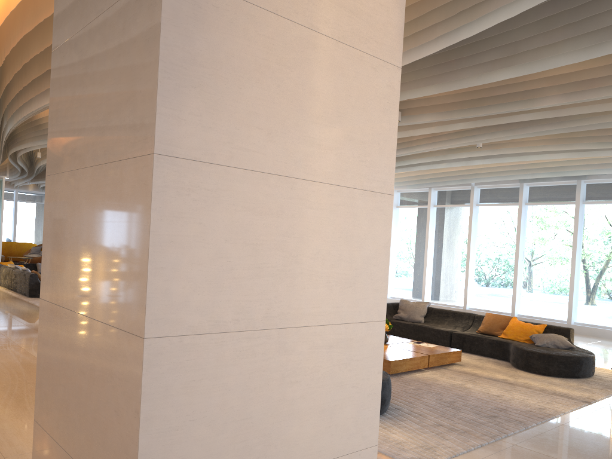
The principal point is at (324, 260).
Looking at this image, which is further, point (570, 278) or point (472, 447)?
point (570, 278)

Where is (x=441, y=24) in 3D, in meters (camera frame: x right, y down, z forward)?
(1.06, -2.13, 4.79)

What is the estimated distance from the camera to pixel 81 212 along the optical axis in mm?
2284

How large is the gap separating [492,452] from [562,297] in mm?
9208

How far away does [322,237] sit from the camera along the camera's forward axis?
2320 mm

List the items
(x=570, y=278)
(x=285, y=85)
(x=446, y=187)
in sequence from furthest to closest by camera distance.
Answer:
1. (x=446, y=187)
2. (x=570, y=278)
3. (x=285, y=85)

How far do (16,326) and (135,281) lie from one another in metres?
8.28

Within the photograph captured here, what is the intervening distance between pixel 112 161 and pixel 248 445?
1.24 m

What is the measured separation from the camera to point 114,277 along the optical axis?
2.00 metres

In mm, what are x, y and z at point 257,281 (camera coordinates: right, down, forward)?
(-265, 83, 2097)

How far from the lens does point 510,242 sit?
1353cm

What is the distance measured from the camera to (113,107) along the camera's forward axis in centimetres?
206

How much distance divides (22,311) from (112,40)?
1006 cm

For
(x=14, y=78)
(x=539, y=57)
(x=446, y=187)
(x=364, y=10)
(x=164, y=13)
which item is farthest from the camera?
(x=446, y=187)

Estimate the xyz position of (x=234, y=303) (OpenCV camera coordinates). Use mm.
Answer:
(-344, 166, 2030)

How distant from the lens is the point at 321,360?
2.36 m

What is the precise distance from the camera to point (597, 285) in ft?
39.2

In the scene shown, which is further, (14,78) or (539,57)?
(14,78)

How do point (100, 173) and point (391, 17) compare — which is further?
point (391, 17)

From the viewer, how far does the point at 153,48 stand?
1806mm

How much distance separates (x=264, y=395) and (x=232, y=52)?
4.39 feet

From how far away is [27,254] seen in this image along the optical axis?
22.4 metres

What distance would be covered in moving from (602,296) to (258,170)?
11.8 metres
